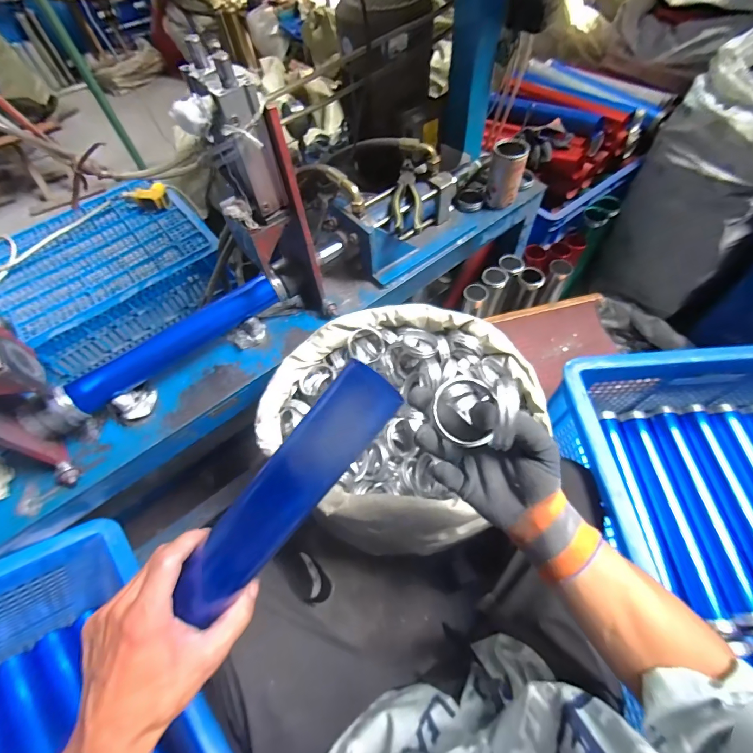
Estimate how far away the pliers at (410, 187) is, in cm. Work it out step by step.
Edge pixels: (404, 159), (410, 234)
Real span across the view ≈ 13.5 cm
Span in pixels = √((410 − 404)² + (234 − 159)²) = 75 px
Focal length ≈ 370 px
Depth = focal length × real span / span in pixels = 370 × 13.5 / 75 = 66.6 cm
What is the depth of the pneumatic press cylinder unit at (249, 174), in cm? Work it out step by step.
Edge pixels: (222, 50), (307, 308)
Real span across the view ≈ 38.2 cm
Span in pixels = √((307 − 222)² + (308 − 50)²) = 272 px
Depth = focal length × real span / span in pixels = 370 × 38.2 / 272 = 52.0 cm
